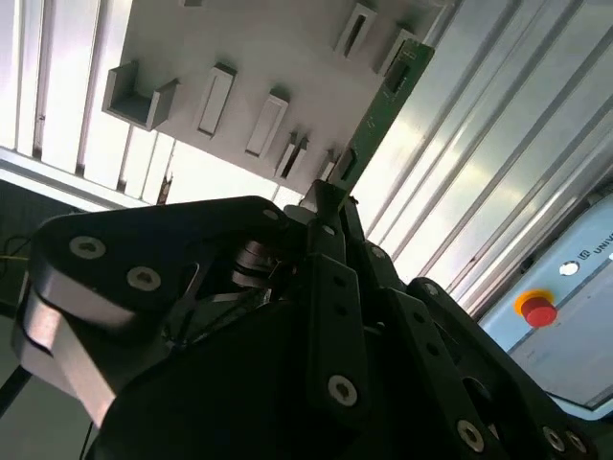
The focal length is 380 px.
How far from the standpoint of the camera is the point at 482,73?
11.88 inches

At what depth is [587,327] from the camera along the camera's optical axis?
399mm

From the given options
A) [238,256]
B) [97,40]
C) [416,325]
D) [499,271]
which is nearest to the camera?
[416,325]

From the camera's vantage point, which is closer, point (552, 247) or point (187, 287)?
point (187, 287)

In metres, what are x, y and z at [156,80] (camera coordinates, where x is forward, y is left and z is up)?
(0.305, 0.120, 0.119)

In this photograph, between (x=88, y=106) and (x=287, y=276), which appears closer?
(x=287, y=276)

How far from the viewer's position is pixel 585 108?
31.3 cm

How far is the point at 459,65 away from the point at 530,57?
0.178ft

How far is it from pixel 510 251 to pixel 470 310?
86 mm

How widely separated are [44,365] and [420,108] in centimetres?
31.1

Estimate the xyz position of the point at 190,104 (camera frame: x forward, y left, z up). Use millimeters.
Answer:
(314, 96, 102)

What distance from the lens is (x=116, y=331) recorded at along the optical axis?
7.0 cm

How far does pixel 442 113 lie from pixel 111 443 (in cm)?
32.9

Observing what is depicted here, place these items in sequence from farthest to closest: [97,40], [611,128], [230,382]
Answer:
1. [611,128]
2. [97,40]
3. [230,382]

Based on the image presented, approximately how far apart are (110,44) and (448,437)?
1.142 feet

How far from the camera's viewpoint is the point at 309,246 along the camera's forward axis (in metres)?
0.11

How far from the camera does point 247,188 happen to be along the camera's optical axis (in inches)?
14.31

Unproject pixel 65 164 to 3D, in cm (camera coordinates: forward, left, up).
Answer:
(35.5, 22.6, 5.9)

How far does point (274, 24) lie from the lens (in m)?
0.28

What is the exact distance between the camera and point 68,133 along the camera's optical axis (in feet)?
1.12

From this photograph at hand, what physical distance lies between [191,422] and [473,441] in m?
0.05

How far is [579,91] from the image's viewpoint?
30.6 cm

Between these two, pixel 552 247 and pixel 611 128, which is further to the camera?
pixel 552 247
